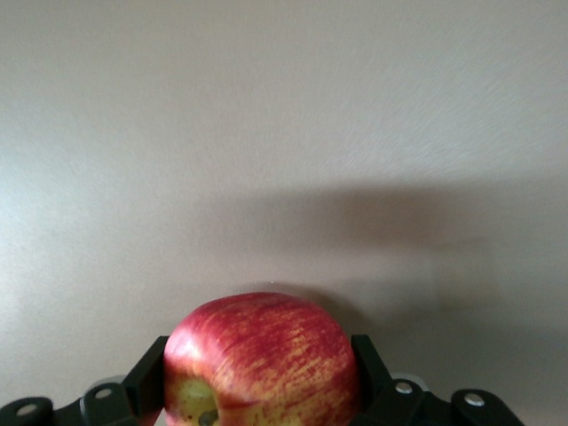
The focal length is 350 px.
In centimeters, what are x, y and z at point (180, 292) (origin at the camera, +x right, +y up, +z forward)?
(-5.9, -4.2, 19.0)

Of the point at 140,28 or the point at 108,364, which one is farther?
the point at 108,364

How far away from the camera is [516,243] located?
0.139 meters

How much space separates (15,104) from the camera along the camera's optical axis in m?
0.209

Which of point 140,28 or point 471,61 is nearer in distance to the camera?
point 471,61

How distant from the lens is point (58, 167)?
20.4 cm

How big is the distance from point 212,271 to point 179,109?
8.6 centimetres

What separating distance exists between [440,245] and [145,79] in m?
0.168

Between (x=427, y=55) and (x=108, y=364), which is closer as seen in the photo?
(x=427, y=55)

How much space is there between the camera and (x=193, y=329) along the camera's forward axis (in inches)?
4.77

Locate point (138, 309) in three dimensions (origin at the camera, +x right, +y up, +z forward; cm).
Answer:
(-8.6, -5.4, 19.9)

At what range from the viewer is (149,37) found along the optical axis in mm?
177

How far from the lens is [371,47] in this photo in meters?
0.147

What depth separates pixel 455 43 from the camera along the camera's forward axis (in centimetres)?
13.7

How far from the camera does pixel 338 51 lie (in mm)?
151

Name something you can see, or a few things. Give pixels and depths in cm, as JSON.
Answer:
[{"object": "red-and-yellow apple", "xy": [266, 364], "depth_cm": 10.6}]

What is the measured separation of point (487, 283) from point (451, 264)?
16 mm

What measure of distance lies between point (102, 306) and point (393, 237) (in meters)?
0.174
